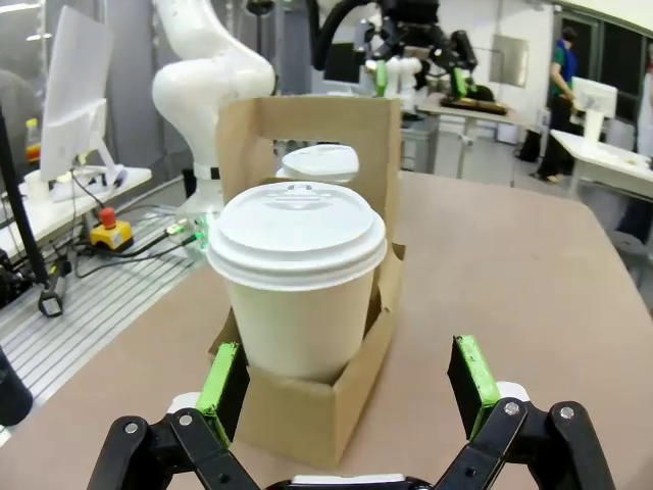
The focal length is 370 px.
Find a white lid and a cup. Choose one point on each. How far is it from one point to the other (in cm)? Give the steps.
White lid: pixel (284, 235), depth ≈ 15.8 cm
Cup: pixel (298, 249), depth ≈ 15.2 cm
Offset across the image ≈ 0.9 cm
Depth offset = 15.8 − 15.2 = 0.6 cm
Straight-line distance = √(offset across the image² + depth offset²) = √(0.9² + 0.6²) = 1.1 cm
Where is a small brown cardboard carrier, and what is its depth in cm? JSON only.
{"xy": [302, 421], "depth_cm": 20.9}
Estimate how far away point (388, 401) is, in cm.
28.4
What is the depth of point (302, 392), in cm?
19.6
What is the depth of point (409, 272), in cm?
45.2
